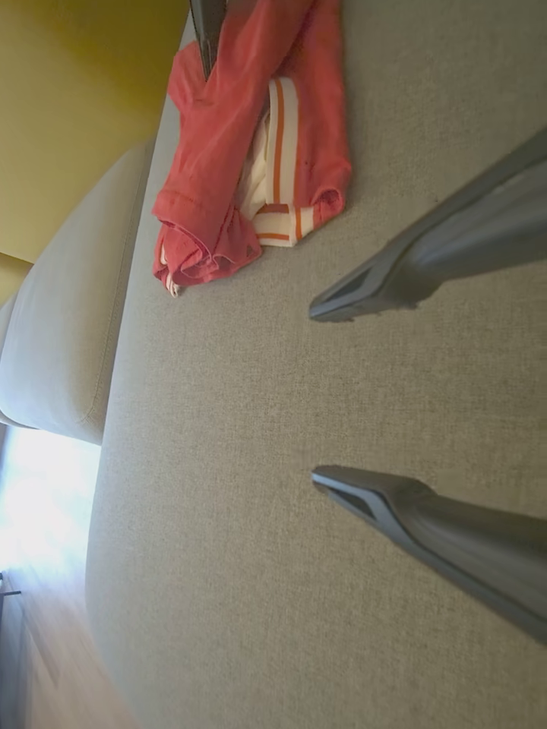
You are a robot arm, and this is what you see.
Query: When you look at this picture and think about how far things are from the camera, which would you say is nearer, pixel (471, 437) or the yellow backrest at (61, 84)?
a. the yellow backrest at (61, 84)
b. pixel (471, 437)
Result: b
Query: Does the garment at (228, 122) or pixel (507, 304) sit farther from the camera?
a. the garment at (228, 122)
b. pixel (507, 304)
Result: a
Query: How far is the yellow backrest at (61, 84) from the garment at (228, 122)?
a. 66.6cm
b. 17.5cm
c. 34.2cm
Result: a
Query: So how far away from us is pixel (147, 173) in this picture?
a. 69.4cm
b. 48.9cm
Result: a
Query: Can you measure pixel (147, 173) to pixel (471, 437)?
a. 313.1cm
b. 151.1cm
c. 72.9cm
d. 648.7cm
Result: c
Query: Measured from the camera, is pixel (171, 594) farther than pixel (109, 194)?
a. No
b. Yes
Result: a
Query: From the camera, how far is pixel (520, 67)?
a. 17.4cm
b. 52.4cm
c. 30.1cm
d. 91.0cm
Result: a
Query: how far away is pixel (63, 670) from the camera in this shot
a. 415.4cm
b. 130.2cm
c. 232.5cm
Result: b
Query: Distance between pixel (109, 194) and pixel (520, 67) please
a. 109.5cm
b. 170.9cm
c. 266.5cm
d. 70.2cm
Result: d
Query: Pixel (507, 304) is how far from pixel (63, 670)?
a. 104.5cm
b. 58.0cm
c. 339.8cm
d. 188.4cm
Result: d
